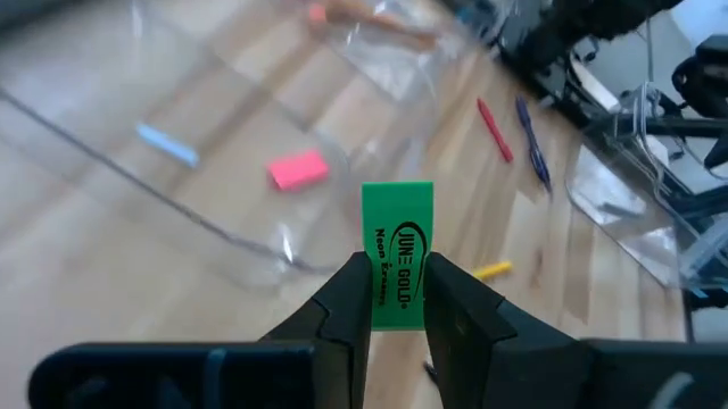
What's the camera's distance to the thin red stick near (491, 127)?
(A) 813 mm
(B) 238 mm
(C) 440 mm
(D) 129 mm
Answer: C
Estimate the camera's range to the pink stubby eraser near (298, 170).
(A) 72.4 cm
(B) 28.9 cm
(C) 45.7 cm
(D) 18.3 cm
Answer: B
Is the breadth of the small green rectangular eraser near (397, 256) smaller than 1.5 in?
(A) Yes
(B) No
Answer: A
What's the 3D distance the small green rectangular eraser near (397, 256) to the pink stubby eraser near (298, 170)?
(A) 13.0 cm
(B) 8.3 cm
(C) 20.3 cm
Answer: C
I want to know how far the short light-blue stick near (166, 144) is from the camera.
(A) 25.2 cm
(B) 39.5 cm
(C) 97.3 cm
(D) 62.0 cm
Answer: A
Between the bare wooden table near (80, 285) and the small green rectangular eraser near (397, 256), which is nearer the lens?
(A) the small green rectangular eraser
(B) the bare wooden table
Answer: A
